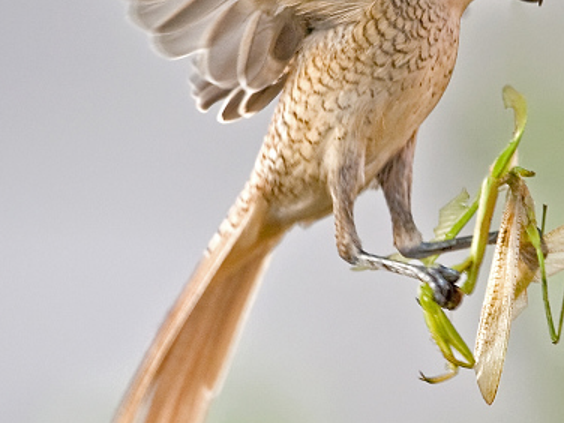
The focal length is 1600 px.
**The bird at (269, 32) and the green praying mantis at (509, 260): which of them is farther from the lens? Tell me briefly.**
The bird, by depth.

